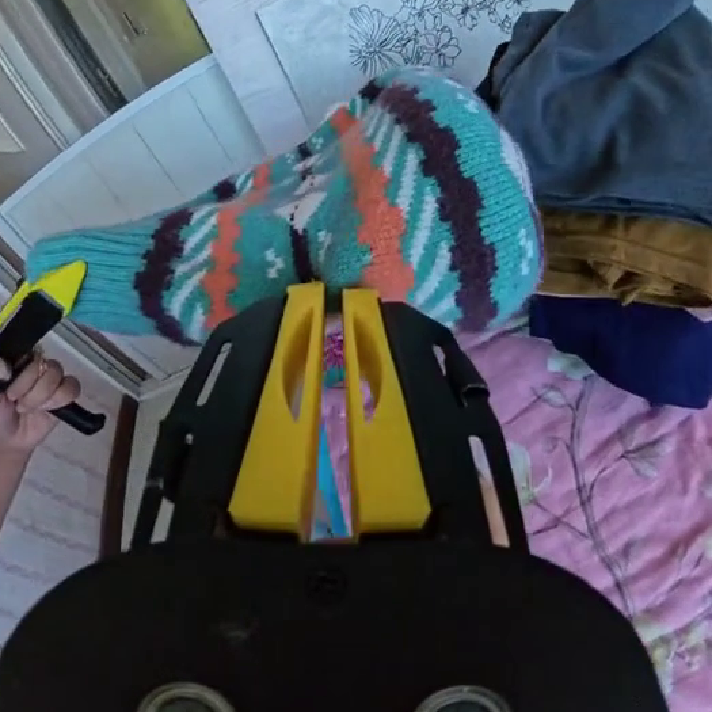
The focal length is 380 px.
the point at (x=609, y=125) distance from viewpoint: 7.1 inches.
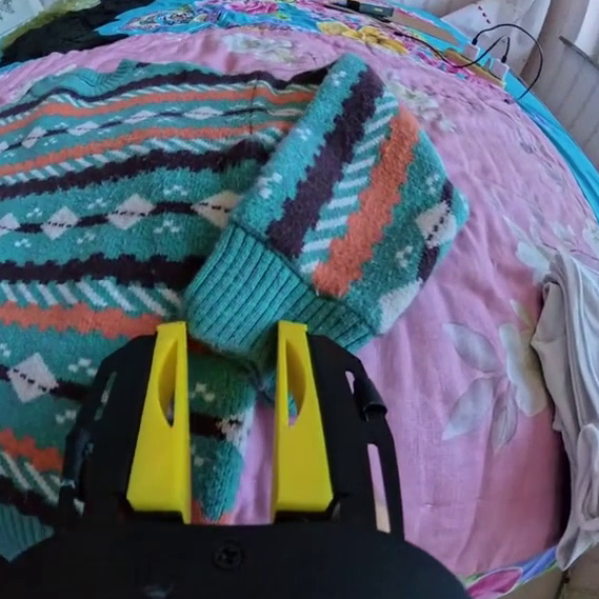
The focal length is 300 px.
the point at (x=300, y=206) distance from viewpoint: 6.0 inches.
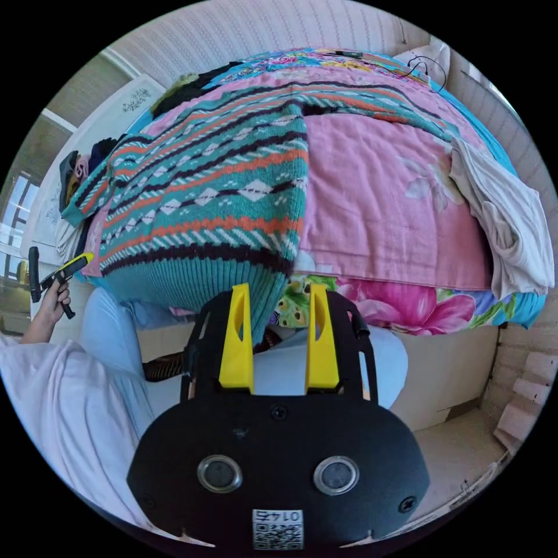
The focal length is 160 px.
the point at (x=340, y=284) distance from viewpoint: 5.9 inches.
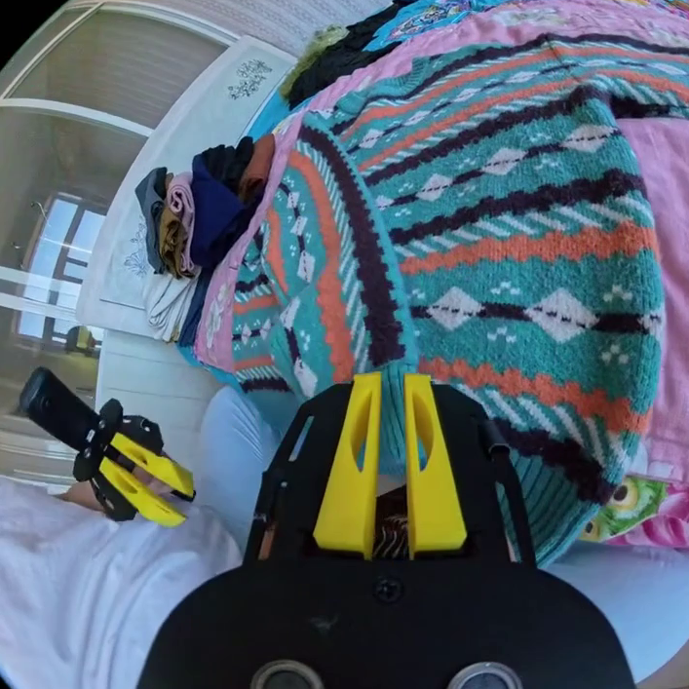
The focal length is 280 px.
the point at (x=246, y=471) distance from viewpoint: 15.5 inches.
